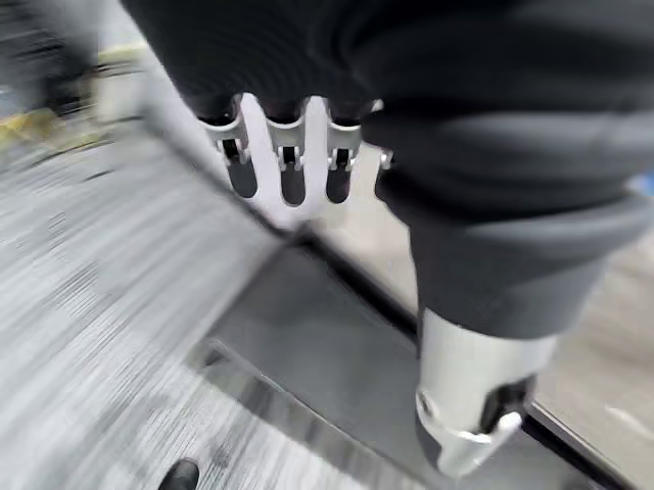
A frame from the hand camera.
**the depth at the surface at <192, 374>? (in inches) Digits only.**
29

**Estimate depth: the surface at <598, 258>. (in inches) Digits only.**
3

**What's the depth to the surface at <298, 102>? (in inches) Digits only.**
5

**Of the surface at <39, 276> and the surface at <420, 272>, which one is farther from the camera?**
surface at <39, 276>

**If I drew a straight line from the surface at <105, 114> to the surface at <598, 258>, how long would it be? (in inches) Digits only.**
45

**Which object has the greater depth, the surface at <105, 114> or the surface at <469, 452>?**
surface at <105, 114>

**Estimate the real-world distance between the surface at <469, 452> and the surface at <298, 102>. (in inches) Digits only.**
6

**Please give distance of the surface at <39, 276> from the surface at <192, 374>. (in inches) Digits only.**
15

